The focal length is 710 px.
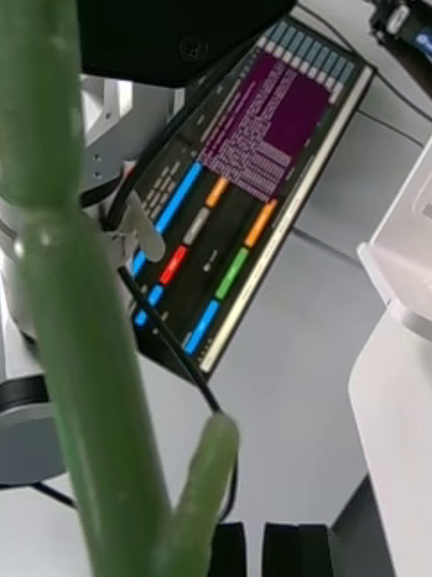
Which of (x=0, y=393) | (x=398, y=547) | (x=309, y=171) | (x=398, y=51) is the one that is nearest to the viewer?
(x=0, y=393)

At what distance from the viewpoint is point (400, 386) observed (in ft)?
2.674

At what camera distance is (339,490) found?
2.675m

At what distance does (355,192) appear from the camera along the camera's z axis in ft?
7.596

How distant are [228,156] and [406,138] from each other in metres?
0.642

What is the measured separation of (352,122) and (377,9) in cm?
120.6

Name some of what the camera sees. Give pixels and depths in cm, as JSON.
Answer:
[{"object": "monitor", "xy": [251, 196], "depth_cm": 201.9}]

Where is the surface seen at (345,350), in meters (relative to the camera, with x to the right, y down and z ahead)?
(0.452, 0.211, 2.505)

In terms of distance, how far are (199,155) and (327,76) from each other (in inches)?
18.26

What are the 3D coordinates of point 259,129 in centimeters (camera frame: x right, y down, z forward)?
(12.7, -46.9, 204.2)

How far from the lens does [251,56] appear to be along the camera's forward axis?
2.062 m

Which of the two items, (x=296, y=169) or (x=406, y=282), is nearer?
(x=406, y=282)

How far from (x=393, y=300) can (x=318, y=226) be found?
5.847 ft

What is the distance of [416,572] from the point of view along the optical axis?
1.976 feet

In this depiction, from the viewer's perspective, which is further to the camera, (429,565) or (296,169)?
(296,169)

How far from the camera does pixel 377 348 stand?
3.134 feet

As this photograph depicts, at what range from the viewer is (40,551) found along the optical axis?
104.62 inches

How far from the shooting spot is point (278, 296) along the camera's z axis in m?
2.445
